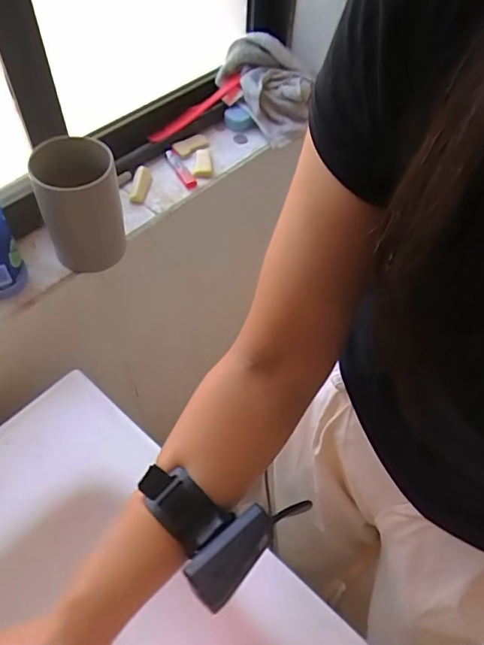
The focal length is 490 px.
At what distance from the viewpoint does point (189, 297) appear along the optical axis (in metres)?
0.972

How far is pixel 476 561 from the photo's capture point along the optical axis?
0.417 meters

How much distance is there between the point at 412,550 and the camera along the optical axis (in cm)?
44.9

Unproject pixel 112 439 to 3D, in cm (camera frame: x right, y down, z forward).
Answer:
(-16.1, 14.6, 60.4)

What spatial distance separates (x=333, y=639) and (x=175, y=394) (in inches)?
24.28

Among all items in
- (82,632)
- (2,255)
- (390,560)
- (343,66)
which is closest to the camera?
(343,66)

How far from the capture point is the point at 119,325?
0.880 m

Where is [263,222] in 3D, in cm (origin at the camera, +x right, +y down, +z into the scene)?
(4.5, -20.9, 100.9)

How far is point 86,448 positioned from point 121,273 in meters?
0.303

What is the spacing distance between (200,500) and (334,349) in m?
0.147

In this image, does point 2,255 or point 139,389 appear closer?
point 2,255

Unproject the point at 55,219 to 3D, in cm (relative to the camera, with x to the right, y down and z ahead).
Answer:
(-22.7, -12.5, 59.2)

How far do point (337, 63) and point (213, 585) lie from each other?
0.326 meters

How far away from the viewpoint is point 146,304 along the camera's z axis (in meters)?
0.895

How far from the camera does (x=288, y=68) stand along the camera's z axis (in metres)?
0.884

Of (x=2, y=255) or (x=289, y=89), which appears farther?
(x=289, y=89)

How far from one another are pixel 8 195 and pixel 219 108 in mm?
416

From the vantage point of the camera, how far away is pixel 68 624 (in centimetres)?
31.3

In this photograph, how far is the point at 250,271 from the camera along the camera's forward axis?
1.079m

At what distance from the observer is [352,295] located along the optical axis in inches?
13.93

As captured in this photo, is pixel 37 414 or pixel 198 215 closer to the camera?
pixel 37 414

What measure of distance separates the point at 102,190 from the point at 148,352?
1.470 feet

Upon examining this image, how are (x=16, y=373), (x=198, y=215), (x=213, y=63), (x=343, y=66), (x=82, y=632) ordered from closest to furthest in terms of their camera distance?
(x=343, y=66) < (x=82, y=632) < (x=16, y=373) < (x=198, y=215) < (x=213, y=63)
